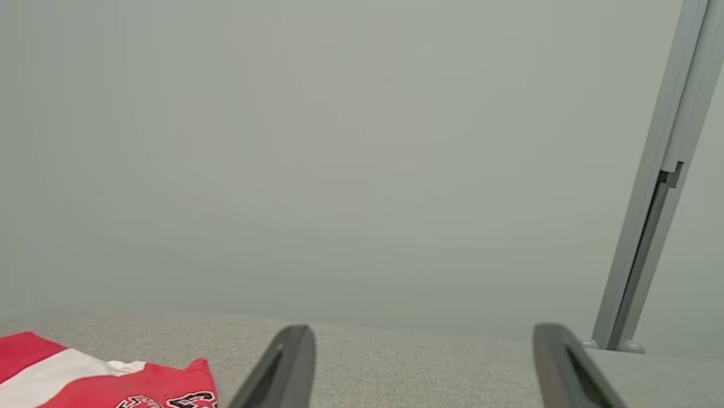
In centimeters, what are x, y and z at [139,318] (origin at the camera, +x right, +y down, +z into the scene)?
(-18.7, 9.9, 48.7)

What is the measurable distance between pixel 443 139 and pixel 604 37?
0.224 metres

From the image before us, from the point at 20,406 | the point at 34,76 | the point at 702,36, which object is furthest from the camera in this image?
the point at 34,76

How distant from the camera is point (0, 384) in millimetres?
314

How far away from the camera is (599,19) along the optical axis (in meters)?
0.640

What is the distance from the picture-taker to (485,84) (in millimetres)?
671

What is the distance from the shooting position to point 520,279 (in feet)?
2.398

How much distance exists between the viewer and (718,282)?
71.6 centimetres

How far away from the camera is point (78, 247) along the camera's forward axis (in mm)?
769

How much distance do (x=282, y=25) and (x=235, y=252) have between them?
0.290m

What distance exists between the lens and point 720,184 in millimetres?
683

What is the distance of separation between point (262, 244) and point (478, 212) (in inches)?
11.25

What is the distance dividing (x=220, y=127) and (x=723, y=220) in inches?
26.17

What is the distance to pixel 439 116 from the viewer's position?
2.247ft

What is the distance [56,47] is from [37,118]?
90 millimetres

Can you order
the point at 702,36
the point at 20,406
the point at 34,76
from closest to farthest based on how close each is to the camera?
the point at 20,406, the point at 702,36, the point at 34,76

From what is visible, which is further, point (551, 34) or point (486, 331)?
point (486, 331)

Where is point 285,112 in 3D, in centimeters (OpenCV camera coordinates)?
(-9.0, -10.6, 69.9)

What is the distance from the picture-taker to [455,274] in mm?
736

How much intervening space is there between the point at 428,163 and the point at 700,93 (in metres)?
0.352

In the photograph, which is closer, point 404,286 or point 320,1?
point 320,1

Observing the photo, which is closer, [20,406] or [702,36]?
[20,406]

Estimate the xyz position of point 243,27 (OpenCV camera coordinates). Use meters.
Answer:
(-0.133, -0.198, 0.677)
